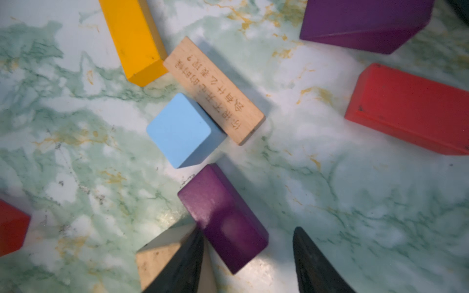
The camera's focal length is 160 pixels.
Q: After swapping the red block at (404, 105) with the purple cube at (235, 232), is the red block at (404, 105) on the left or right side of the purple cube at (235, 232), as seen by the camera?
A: left
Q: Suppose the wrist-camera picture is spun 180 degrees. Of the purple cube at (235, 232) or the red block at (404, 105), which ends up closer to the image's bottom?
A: the red block
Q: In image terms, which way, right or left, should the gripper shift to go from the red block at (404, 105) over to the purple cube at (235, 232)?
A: left
